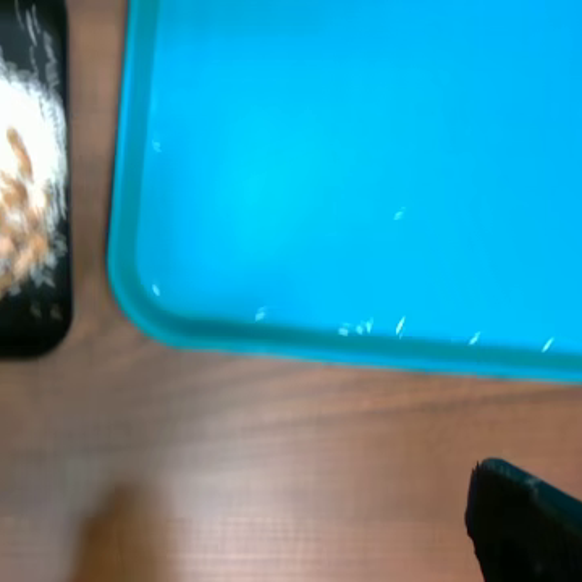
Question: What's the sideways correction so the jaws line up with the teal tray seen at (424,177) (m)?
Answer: 0.119 metres to the right.

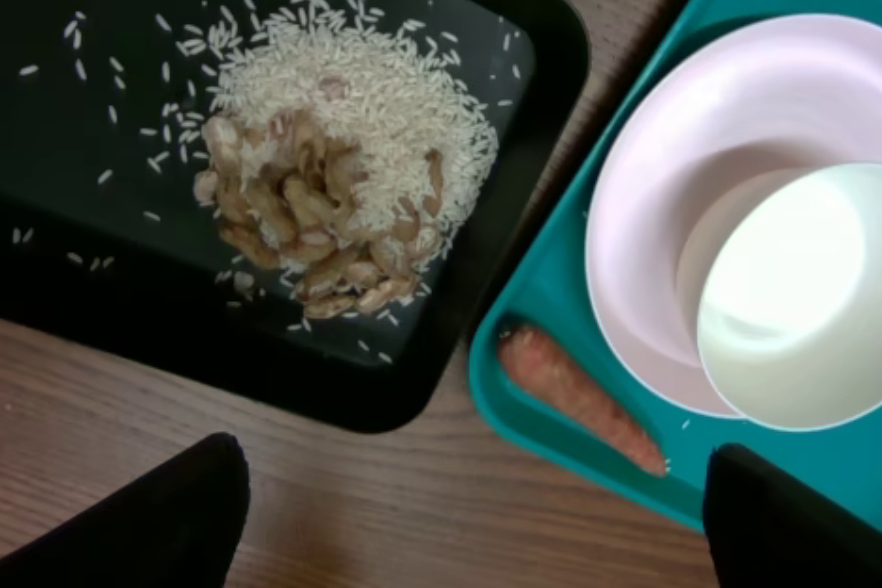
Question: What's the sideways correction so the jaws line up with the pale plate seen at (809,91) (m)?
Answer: 0.147 metres to the right.

